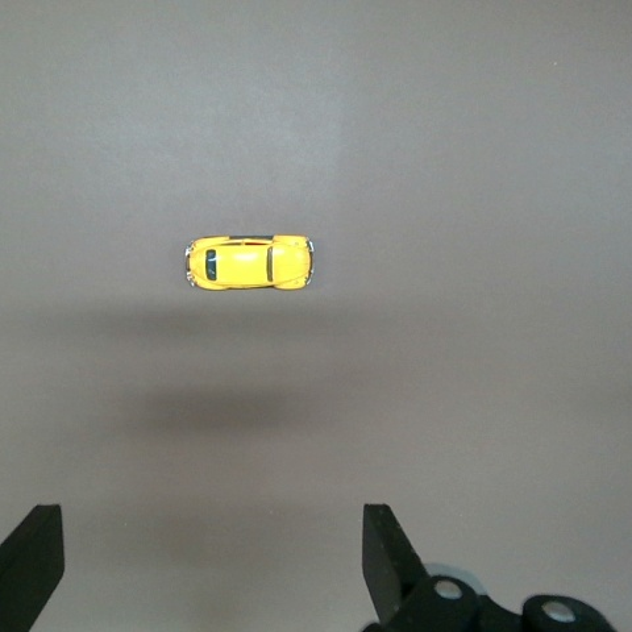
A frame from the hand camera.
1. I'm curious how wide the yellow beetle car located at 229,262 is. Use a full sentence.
Width-wise, the yellow beetle car located at 229,262 comes in at 4.4 centimetres.
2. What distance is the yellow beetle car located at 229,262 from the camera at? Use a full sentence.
The camera sees the yellow beetle car located at 229,262 at a depth of 42.2 centimetres.
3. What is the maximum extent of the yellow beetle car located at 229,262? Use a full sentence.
Along its longest axis, the yellow beetle car located at 229,262 measures 10.8 centimetres.
